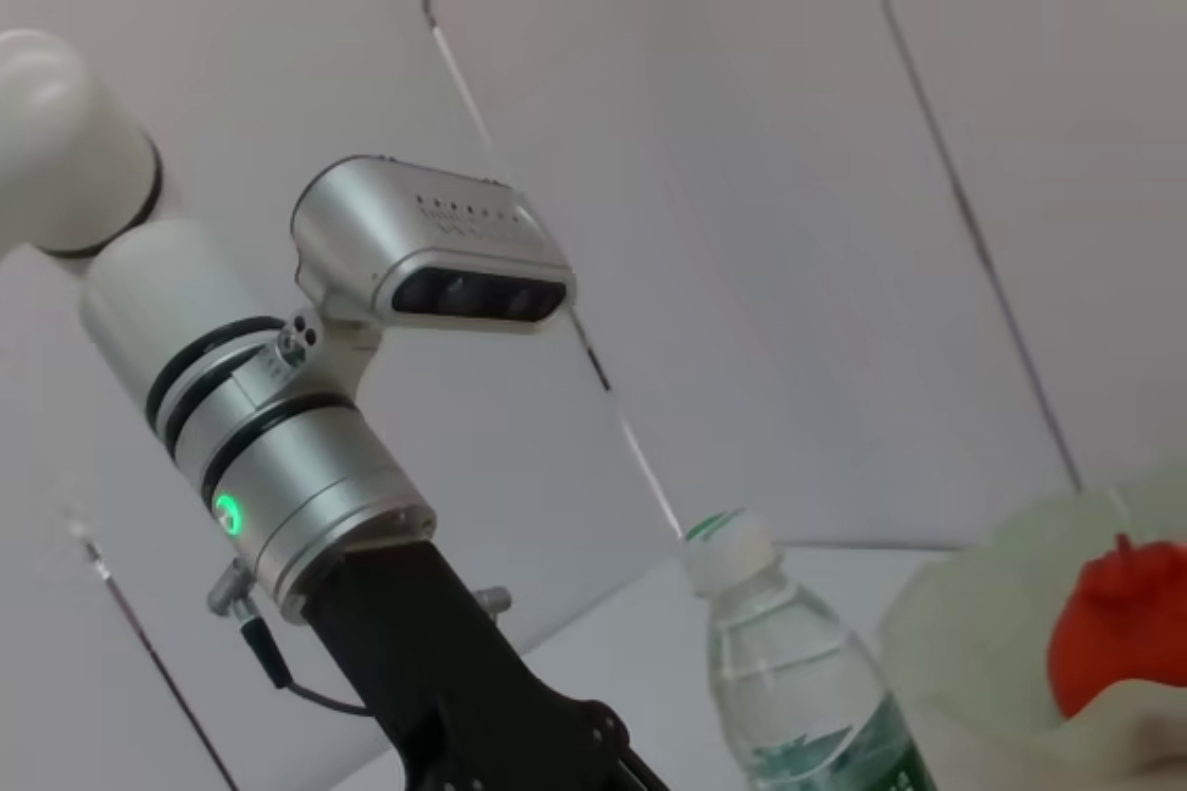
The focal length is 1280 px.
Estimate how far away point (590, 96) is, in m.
0.857
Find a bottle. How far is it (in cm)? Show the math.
Location: (812, 722)
Edges: (753, 785), (902, 713)
Apparent size = √((902 − 753)² + (785 − 713)²) = 165 px
Physical size ≈ 5.7 cm
Distance = focal length × physical size ÷ apparent size = 1280 × 5.7 ÷ 165 = 44.2 cm
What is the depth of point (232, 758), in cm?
92.2
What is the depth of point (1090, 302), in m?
0.625
